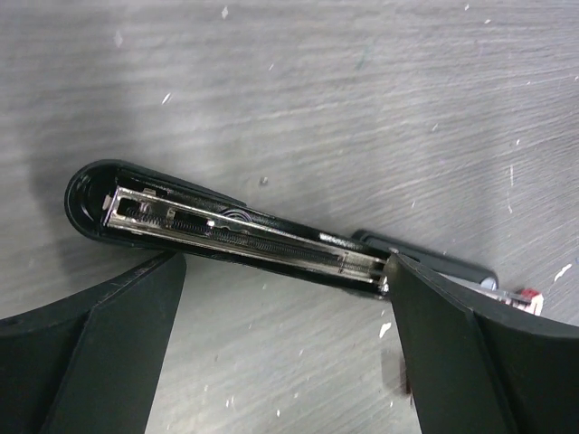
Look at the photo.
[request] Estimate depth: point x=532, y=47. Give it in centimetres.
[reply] 24.6
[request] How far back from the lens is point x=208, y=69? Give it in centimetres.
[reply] 14.3
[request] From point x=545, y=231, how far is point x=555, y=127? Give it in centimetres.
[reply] 8.9
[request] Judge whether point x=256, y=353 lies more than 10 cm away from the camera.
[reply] Yes.
